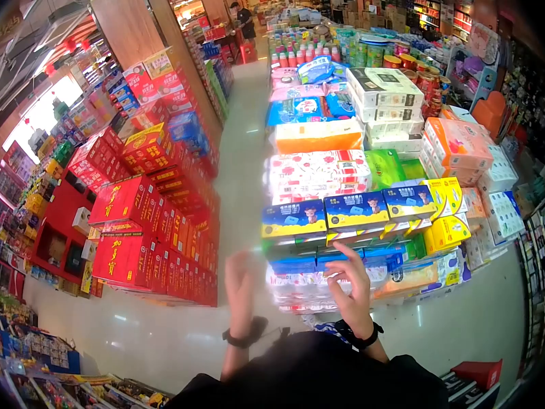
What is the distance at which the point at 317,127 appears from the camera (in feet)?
3.139

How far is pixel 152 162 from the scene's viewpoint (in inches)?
47.36

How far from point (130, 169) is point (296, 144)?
113.9 centimetres

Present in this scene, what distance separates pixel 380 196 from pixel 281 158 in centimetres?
60.9

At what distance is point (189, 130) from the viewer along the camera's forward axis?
1736 millimetres

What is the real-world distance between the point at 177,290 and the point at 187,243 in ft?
1.132

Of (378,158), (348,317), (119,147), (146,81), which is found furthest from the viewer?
(146,81)

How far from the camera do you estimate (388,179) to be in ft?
2.953

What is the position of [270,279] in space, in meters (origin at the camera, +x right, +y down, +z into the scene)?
(-0.006, 0.255, 0.677)

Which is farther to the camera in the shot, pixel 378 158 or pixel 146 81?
pixel 146 81

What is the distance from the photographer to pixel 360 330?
31.4 cm

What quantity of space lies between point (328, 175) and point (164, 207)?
0.917 metres

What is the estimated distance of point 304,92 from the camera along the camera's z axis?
1349 millimetres

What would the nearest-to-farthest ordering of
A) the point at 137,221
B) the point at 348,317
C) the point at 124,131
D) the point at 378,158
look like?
the point at 348,317 → the point at 137,221 → the point at 378,158 → the point at 124,131

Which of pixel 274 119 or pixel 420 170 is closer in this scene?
pixel 420 170

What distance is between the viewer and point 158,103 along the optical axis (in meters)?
1.590

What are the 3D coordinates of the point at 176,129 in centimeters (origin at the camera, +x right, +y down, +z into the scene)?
(-87.4, -68.9, 169.1)

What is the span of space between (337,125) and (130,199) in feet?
3.577

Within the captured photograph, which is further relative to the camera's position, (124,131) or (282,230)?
(124,131)

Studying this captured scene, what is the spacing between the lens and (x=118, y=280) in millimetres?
768

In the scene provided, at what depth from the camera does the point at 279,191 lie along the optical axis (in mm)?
905

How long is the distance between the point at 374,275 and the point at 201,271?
3.959ft

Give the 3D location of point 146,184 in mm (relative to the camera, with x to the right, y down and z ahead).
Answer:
(-654, -102, 945)
